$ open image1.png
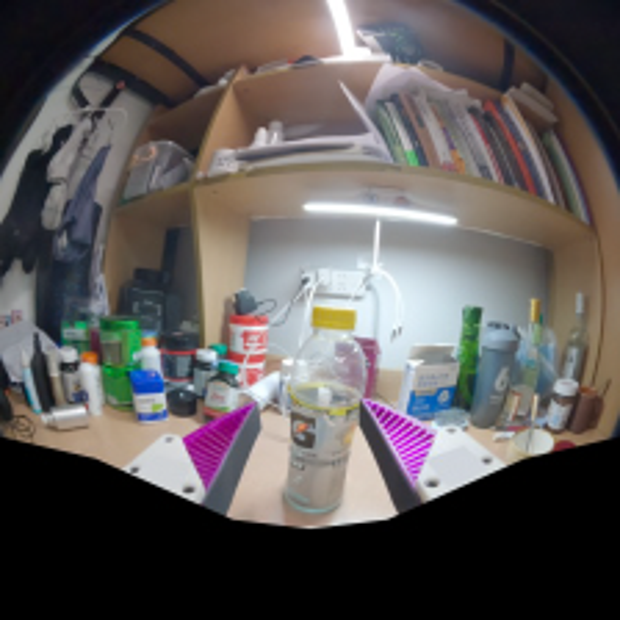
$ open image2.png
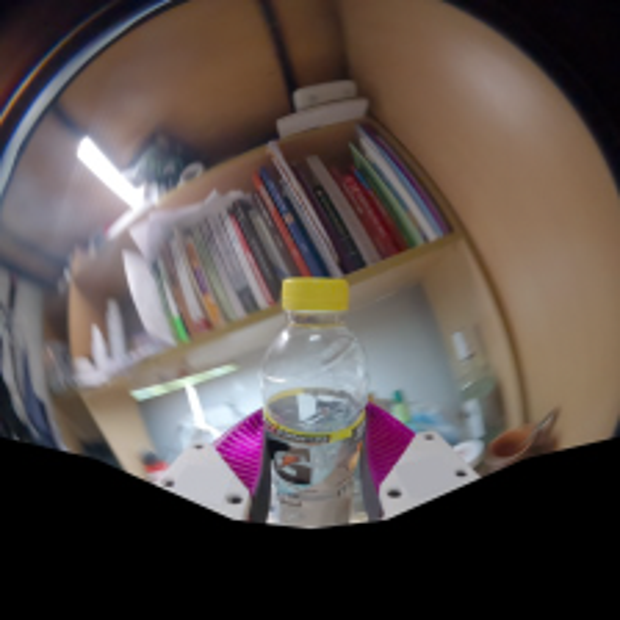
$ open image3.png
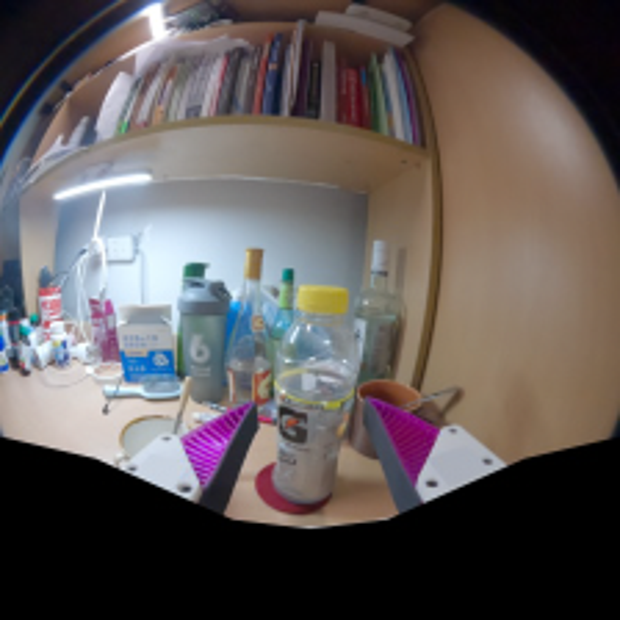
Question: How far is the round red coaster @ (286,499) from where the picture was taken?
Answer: 20.5 cm

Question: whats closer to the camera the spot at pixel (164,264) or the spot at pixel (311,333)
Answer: The spot at pixel (311,333)

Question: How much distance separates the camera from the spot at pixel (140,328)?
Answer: 39.0 cm

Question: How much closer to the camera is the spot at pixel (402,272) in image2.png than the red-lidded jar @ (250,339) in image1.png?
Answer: 12.8 cm

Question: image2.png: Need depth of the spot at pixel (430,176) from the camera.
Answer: 39.5 cm

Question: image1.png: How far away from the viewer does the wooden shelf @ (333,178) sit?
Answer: 38.1 cm

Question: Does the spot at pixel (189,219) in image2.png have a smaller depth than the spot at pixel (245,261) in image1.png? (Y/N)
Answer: Y

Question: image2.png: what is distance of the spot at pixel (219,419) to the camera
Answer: 70.8 cm

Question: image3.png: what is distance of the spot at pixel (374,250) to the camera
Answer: 40.5 cm

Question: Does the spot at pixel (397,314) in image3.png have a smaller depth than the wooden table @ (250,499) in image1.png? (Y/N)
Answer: N

